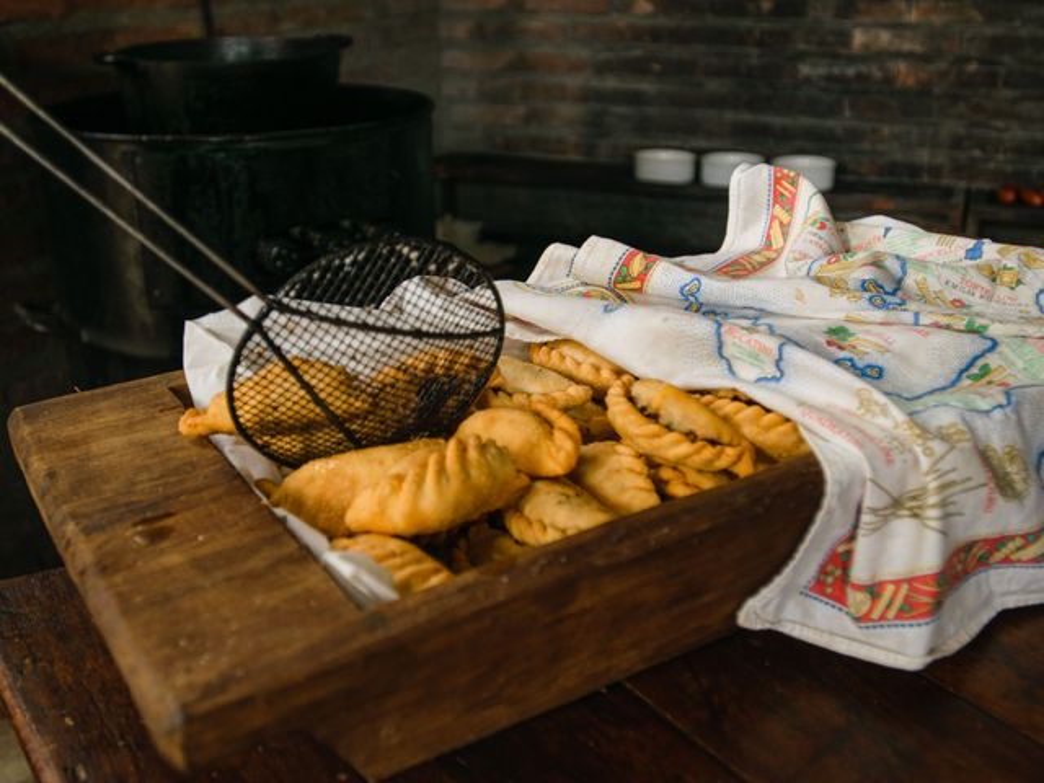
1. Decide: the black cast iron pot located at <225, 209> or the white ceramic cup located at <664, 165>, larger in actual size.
the black cast iron pot
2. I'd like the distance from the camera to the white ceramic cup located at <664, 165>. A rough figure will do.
around 9 feet
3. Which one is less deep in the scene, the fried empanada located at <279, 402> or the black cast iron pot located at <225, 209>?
the fried empanada
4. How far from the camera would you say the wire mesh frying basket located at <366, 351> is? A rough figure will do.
around 4 feet
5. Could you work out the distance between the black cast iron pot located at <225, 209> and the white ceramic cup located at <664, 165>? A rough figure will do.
around 4 feet
